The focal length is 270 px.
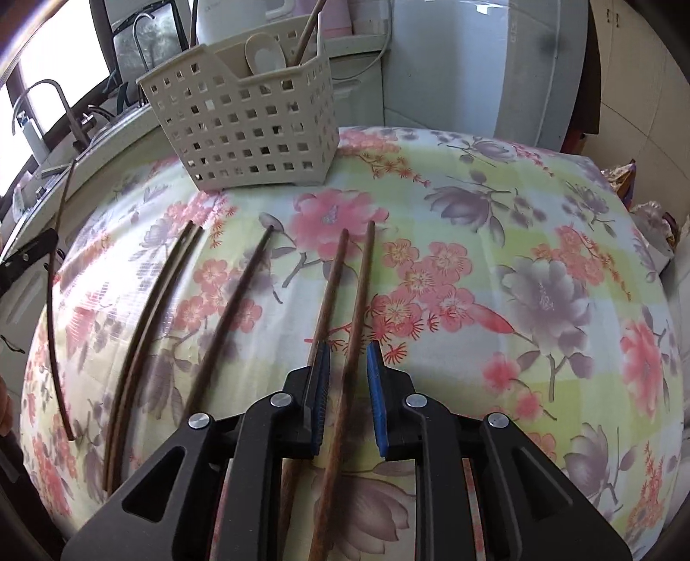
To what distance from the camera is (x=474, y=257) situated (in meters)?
0.165

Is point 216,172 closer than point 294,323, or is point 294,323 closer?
point 294,323

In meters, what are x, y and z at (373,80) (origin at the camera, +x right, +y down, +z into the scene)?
(0.064, -0.483, 0.491)

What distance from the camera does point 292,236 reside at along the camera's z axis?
0.632 ft

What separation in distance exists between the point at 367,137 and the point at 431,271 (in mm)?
187

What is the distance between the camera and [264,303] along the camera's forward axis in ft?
0.540

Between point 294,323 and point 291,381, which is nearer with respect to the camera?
point 291,381

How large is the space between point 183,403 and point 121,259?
196 millimetres

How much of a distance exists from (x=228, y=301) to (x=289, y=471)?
111 mm

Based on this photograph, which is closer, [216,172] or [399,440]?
[399,440]

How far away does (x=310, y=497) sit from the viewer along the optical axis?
102mm

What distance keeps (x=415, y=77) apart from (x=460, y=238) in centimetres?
47.2

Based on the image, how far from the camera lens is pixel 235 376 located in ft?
0.459

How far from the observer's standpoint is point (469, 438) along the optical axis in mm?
60

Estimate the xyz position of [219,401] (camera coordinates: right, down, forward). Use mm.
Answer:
(-74, 68, 132)

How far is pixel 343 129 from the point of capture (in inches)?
10.98

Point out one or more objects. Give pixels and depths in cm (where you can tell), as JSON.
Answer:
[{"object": "pale spoon", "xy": [264, 55]}, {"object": "single chopstick", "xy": [233, 311], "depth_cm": 16.4}]

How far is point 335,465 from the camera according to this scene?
0.110 m
